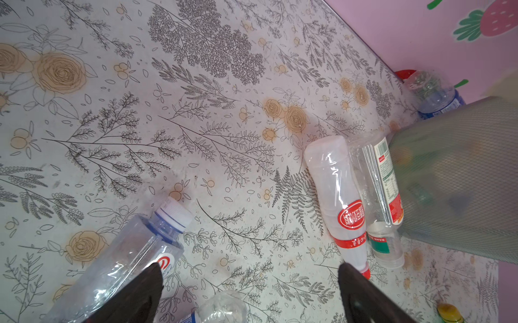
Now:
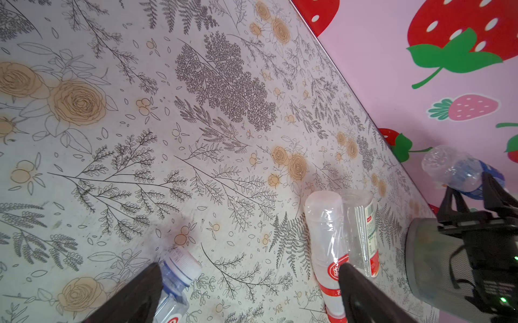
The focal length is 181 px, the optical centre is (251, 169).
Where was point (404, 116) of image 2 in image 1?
[423, 48]
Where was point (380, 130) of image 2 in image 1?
[395, 72]
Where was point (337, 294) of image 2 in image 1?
[352, 246]
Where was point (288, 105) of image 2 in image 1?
[277, 54]
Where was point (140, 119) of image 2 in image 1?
[119, 83]
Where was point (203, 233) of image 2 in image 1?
[198, 190]
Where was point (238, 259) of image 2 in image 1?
[238, 214]
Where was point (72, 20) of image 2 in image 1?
out of view
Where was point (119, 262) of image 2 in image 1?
[117, 217]
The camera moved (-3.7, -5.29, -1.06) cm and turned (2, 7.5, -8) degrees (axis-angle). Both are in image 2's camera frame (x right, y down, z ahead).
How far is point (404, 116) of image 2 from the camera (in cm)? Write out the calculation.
In image 1: (423, 48)
Lens distortion: small, but non-square pixels can throw off triangulation
Estimated depth ≈ 44.2 cm
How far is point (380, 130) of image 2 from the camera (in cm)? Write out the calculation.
In image 1: (395, 72)
Lens distortion: small, but non-square pixels can throw off triangulation
Estimated depth ≈ 50.5 cm
